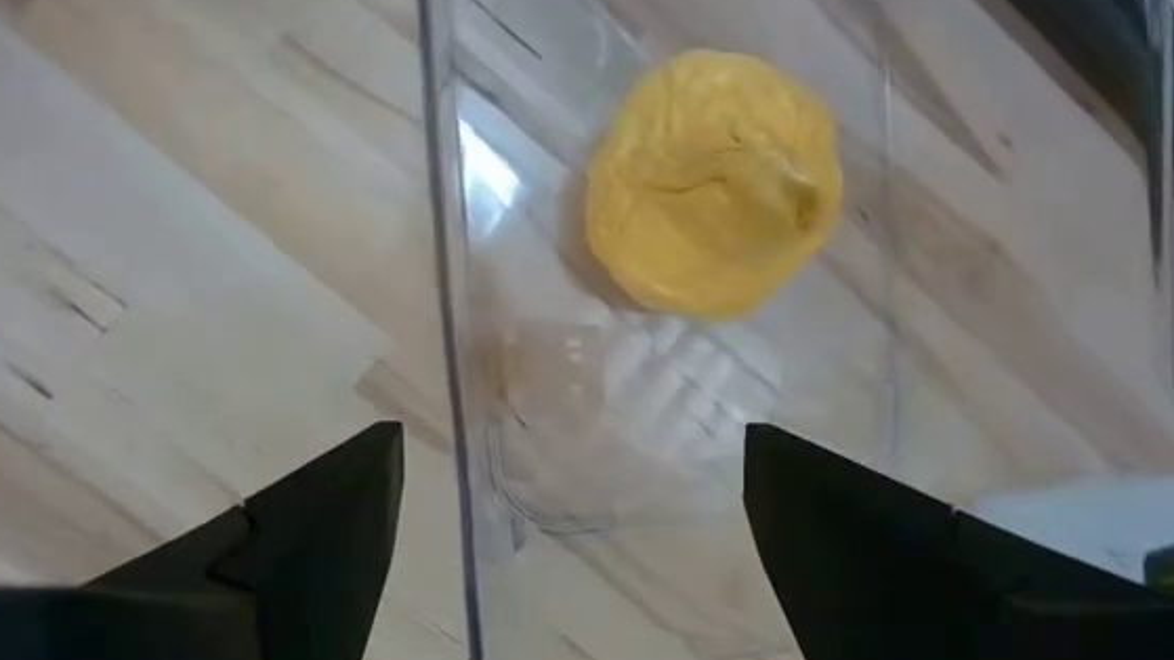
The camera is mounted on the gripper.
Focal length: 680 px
Prompt: the yellow fruit how wide
[A] 133 mm
[B] 61 mm
[C] 287 mm
[D] 28 mm
Response: B

